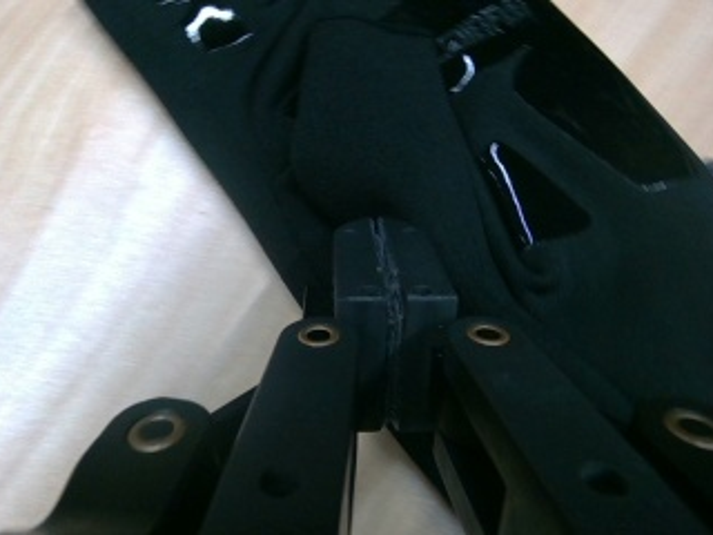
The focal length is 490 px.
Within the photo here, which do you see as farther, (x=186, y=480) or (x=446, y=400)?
(x=446, y=400)

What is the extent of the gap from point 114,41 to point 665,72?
14.9cm

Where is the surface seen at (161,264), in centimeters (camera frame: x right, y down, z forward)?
(-4.7, -0.1, 11.4)

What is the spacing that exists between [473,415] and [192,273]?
0.247 feet

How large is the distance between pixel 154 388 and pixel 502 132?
0.098 m

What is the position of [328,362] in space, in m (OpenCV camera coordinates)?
(-0.004, 0.014, 0.070)

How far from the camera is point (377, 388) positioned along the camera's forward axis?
8.5 cm

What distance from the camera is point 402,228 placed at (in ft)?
0.334

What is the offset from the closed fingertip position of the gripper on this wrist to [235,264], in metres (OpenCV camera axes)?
(-0.035, -0.003, 0.003)

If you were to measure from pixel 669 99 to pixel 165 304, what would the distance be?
0.143m

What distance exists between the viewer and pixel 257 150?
0.105 metres

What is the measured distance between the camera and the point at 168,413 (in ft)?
0.203

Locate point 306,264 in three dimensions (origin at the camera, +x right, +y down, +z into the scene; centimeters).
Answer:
(-1.1, -0.1, 10.3)

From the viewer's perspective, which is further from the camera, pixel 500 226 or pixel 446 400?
pixel 500 226

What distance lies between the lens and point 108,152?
118mm

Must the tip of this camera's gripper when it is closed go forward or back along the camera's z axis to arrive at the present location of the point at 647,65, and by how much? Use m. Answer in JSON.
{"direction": "forward", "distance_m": 0.024}

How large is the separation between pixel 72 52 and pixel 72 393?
0.087m

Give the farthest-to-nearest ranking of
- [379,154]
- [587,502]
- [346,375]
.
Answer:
[379,154] > [346,375] > [587,502]

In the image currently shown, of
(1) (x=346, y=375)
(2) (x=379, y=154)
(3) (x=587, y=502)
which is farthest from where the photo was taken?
(2) (x=379, y=154)

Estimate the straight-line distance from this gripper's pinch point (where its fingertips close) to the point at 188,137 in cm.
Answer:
6.0

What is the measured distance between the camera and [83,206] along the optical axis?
0.377 feet

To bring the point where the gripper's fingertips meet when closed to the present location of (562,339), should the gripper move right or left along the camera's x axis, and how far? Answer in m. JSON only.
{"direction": "right", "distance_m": 0.037}

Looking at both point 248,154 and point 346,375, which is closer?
point 346,375

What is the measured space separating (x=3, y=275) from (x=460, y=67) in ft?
0.386

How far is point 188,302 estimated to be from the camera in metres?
0.112

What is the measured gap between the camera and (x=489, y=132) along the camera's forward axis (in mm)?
111

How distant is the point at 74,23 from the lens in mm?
125
